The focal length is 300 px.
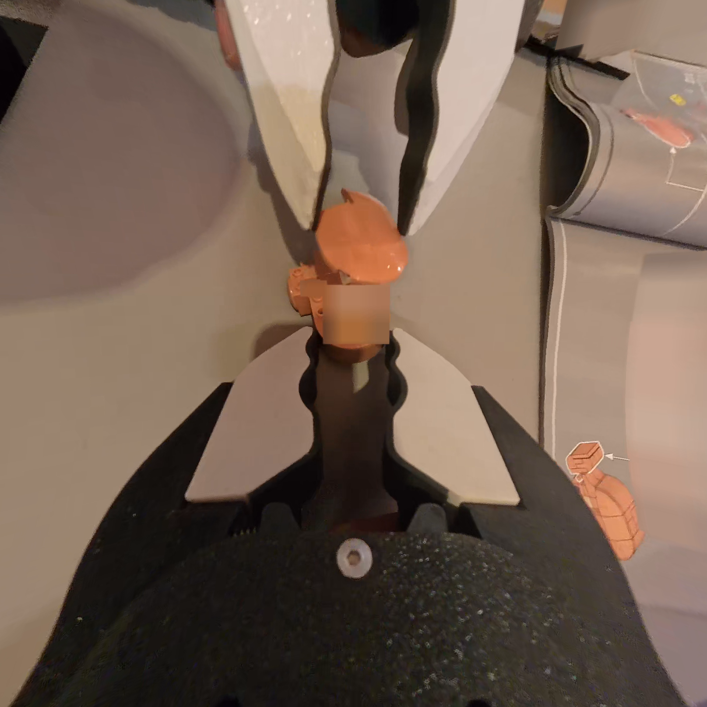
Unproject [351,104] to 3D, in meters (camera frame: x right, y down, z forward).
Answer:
(-0.001, -0.155, 0.184)

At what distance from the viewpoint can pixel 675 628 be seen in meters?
0.13

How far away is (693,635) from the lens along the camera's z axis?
0.429 feet

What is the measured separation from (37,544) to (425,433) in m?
0.16

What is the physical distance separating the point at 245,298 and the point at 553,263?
16.4cm

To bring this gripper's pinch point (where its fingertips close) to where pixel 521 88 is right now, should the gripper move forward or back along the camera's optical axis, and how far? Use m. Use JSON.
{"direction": "forward", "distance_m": 0.054}

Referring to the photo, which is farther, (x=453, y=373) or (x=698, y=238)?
(x=698, y=238)

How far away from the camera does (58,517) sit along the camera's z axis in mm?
123

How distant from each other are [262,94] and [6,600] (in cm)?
20.0

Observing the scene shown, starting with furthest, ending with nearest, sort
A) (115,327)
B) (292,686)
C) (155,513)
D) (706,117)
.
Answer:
1. (706,117)
2. (115,327)
3. (155,513)
4. (292,686)

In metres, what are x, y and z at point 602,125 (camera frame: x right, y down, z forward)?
(0.123, -0.112, 0.146)

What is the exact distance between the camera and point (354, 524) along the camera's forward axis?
13.1cm

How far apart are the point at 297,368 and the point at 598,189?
0.17 m

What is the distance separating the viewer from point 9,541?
0.12 meters

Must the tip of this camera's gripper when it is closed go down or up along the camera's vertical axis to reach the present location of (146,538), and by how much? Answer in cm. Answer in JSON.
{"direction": "down", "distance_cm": 4.4}

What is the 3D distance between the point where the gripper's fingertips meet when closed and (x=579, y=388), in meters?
0.12

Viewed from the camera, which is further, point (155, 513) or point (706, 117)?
point (706, 117)

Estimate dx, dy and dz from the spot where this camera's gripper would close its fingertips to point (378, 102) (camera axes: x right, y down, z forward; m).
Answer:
(0.016, -0.148, 0.042)

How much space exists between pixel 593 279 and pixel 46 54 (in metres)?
0.34

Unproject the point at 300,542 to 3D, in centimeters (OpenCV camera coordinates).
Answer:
(-0.9, 3.3, 5.1)

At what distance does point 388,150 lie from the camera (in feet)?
0.59

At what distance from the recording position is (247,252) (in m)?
0.16

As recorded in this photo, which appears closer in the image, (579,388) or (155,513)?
(155,513)

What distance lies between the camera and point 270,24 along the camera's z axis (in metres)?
0.07

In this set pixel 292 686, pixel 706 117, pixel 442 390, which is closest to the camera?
pixel 292 686

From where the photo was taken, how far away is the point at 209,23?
0.19 metres

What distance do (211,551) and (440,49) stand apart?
12.8 cm
